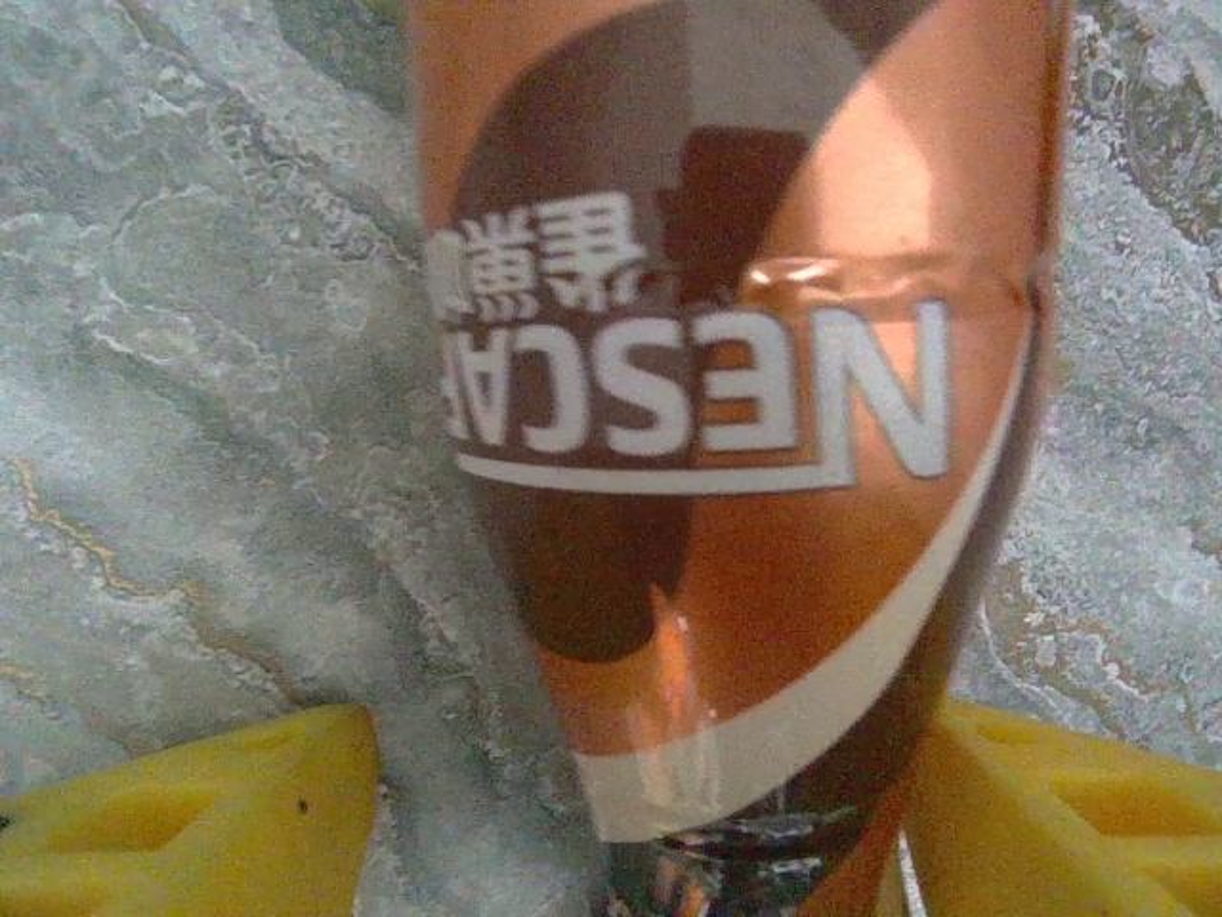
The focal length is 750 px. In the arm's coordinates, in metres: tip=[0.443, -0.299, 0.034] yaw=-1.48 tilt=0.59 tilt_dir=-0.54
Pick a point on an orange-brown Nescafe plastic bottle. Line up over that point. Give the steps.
Orange-brown Nescafe plastic bottle: at (745, 381)
Where the gripper would land: (630, 741)
Error right in the picture ≈ -0.006 m, after correcting for the viewing angle (in raw pixels, the point is right of the landing spot)
Error up in the picture ≈ 0.040 m
Picture right, in the arm's axes = (cos(yaw), sin(yaw)) = (cos(-1.48), sin(-1.48)) = (0.091, -0.996)
Picture up, in the arm's axes = (-sin(yaw), cos(yaw)) = (0.996, 0.091)
Move = error right × picture right + error up × picture up = -0.006 × (0.091, -0.996) + 0.040 × (0.996, 0.091) = (0.039, 0.010) m
New position = tip + move = (0.443, -0.299) + (0.039, 0.010) = (0.482, -0.289) m
Length of the move = √(0.039² + 0.010²) = 0.040 m
Already lined up (within 0.02 m)? 0.040 ≥ 0.02, so no
